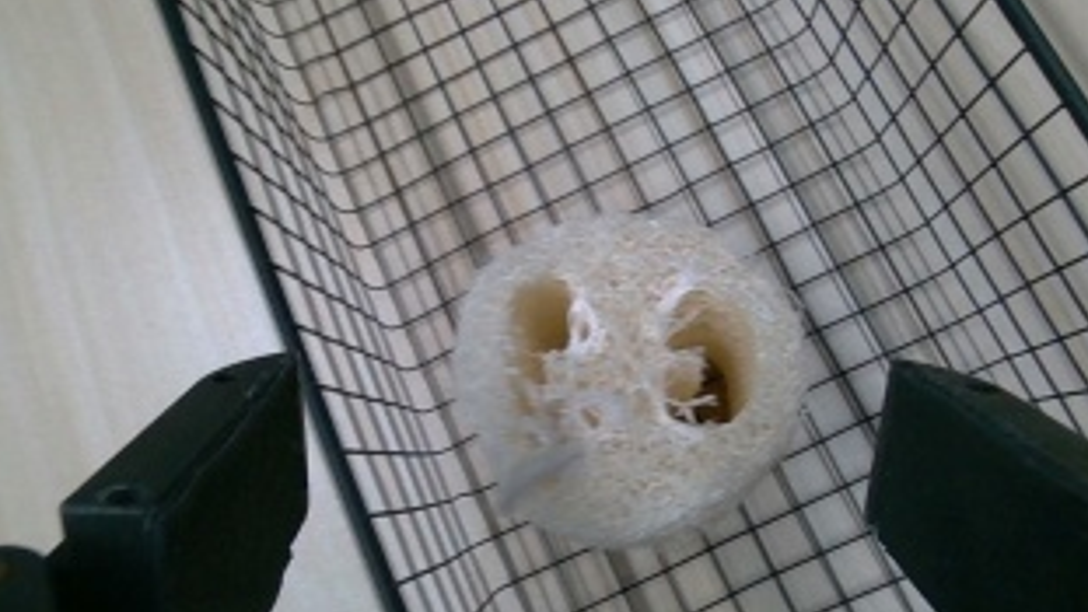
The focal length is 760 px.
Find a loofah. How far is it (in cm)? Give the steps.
Pixel: (631, 340)
Opposite edges: (479, 439), (788, 308)
Apparent span = sqrt((788 - 479)^2 + (439 - 308)^2) = 336 px
Real span ≈ 5.8 cm
Depth = focal length * real span / apparent span = 760 * 5.8 / 336 = 13.1 cm
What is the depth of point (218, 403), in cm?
8.1
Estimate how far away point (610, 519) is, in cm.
12.4
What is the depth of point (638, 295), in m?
0.135
